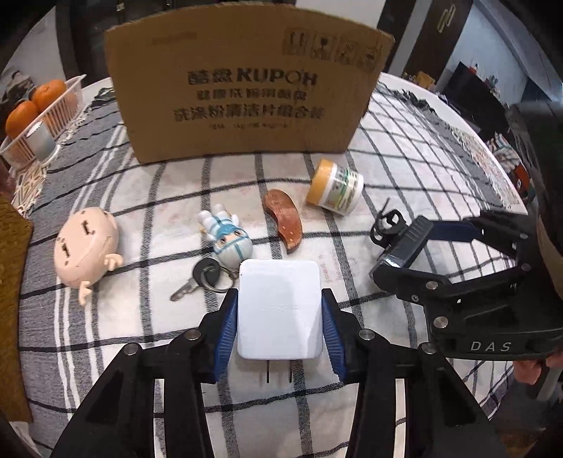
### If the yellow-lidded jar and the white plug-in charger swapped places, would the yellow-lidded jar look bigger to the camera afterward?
yes

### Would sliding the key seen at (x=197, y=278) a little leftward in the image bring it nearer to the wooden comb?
no

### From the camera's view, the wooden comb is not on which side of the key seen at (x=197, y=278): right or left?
left

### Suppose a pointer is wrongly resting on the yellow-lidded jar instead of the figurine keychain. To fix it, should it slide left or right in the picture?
left

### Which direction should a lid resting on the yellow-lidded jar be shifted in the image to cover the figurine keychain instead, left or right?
left

